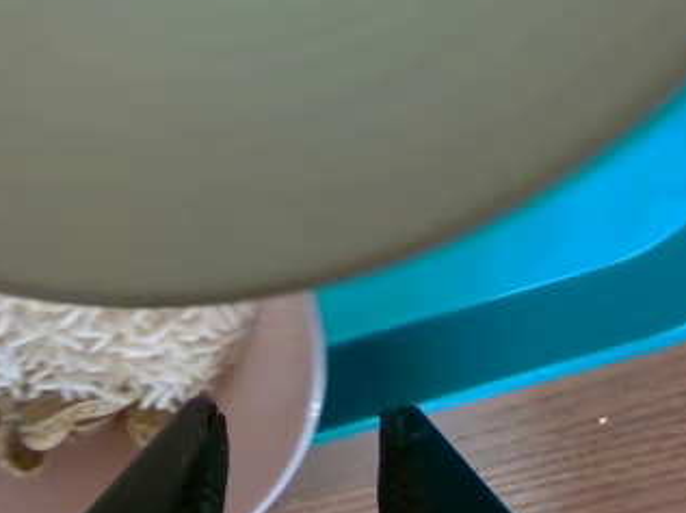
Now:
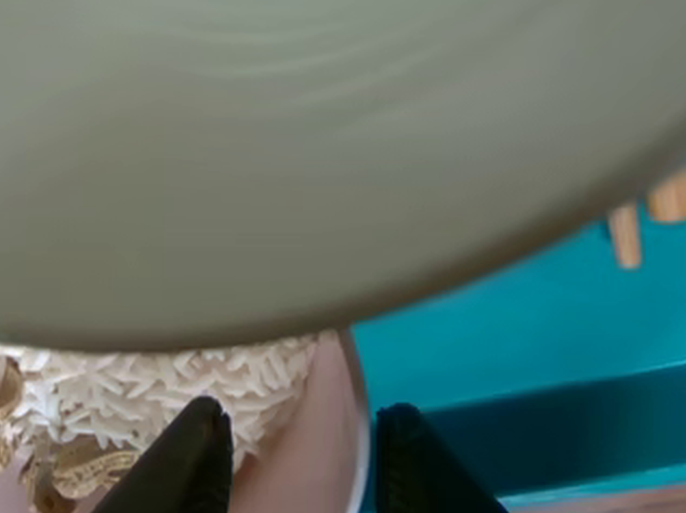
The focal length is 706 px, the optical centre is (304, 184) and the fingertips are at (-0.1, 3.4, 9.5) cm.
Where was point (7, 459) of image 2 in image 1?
out of view
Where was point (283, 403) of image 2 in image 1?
[233, 343]
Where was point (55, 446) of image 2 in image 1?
[19, 404]
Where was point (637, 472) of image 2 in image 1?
[521, 374]
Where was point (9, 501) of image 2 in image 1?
out of view
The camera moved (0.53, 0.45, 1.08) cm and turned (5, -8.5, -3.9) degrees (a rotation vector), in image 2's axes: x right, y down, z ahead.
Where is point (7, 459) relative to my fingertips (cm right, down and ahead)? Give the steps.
Match in image 1: out of view, so can't triangulate
Depth ~ 12.7 cm
Right of the camera = (x - centre x) * depth / focal length = (7 - 304) * 12.7 / 706 = -5.3 cm
Down from the camera = (y - centre y) * depth / focal length = (459 - 184) * 12.7 / 706 = 4.9 cm
From the fingertips = (right, down, depth) - fingertips = (-5.3, 4.9, 12.7) - (-0.1, 3.4, 9.5) = (-5.2, 1.5, 3.2) cm
If I closed now, would that point be between the fingertips? no
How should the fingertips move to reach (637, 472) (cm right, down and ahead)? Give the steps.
Match in image 1: (521, 374)
Lens distortion: small
Without the rotation = (521, 374) rotated by (-5, 8.5, 3.9) degrees = (633, 475)
Parallax in x = 633 - 637 = -4 px, too small to triangulate
Depth ~ 12.7 cm
Right of the camera = (x - centre x) * depth / focal length = (637 - 304) * 12.7 / 706 = 6.0 cm
Down from the camera = (y - centre y) * depth / focal length = (472 - 184) * 12.7 / 706 = 5.2 cm
From the fingertips = (right, down, depth) - fingertips = (6.0, 5.2, 12.7) - (-0.1, 3.4, 9.5) = (6.1, 1.8, 3.2) cm
If I closed now, would that point be between the fingertips? no
